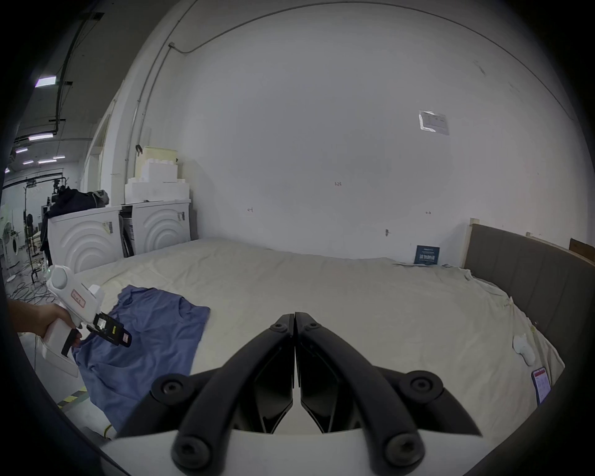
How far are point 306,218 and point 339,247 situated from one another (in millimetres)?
290

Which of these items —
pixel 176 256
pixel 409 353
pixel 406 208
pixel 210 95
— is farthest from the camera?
pixel 210 95

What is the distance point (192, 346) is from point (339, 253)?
988 millimetres

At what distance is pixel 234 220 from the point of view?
1.361m

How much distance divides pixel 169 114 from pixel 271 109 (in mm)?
1602

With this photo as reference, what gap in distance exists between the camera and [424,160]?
33.73 inches

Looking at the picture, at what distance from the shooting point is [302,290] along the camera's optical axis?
0.636 meters

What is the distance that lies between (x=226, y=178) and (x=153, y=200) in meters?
0.626

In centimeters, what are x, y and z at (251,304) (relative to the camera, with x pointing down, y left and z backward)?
(21.0, 14.8, -52.8)

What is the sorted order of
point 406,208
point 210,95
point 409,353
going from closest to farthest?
1. point 409,353
2. point 406,208
3. point 210,95

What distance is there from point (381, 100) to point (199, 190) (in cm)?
165.9

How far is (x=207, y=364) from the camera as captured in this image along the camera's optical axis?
11.09 inches

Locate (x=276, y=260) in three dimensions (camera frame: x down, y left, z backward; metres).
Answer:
(0.119, 0.119, -0.962)

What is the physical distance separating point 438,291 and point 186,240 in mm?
1773

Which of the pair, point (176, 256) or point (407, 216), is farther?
point (407, 216)

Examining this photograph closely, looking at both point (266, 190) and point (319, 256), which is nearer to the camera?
point (319, 256)

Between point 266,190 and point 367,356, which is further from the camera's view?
point 266,190

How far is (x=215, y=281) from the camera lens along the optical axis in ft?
2.150

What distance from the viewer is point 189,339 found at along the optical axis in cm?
34.0

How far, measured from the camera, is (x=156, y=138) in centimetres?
152.2

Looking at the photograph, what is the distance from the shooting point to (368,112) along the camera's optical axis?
2.956 feet

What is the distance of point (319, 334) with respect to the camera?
0.255ft

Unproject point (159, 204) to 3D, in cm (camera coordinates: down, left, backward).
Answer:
(-25.7, 104.7, -105.0)
